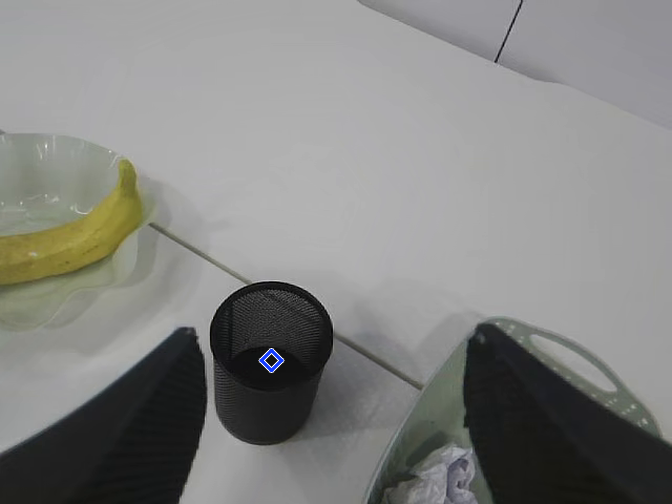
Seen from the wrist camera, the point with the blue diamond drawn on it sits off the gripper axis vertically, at 20.8 cm down.
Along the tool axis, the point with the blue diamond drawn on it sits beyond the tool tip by 25.6 cm.
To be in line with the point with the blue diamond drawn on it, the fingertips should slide 4.8 cm left.
